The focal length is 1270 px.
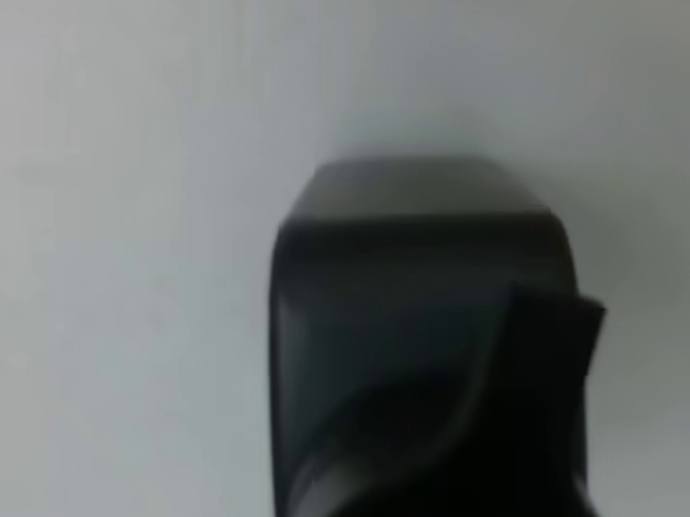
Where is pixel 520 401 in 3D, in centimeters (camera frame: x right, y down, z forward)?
(1.6, 1.3, 11.8)

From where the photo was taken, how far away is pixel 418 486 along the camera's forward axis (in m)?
0.119

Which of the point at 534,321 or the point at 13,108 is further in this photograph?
the point at 13,108

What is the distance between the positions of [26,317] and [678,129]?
0.135m

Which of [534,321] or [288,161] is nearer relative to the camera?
[534,321]

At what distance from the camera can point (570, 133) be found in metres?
0.254

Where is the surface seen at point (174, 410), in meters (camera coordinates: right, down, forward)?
(-0.034, 0.031, 0.259)

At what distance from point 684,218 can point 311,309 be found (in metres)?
0.129

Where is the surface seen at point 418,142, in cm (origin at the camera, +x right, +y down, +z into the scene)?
(1.5, -2.3, 25.3)

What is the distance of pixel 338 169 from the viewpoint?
250 mm

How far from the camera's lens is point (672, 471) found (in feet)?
0.878

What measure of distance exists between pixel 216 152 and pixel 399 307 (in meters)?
0.108

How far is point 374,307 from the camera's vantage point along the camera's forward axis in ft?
0.499

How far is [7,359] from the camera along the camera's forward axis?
256mm

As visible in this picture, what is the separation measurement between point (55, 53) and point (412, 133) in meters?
0.068

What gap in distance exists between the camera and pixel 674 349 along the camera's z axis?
10.36 inches

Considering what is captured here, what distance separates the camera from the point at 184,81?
0.817ft

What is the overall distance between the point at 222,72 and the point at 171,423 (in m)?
0.070

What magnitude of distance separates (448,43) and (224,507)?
10.4 centimetres

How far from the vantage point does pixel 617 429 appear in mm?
265

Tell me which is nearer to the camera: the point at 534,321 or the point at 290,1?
the point at 534,321
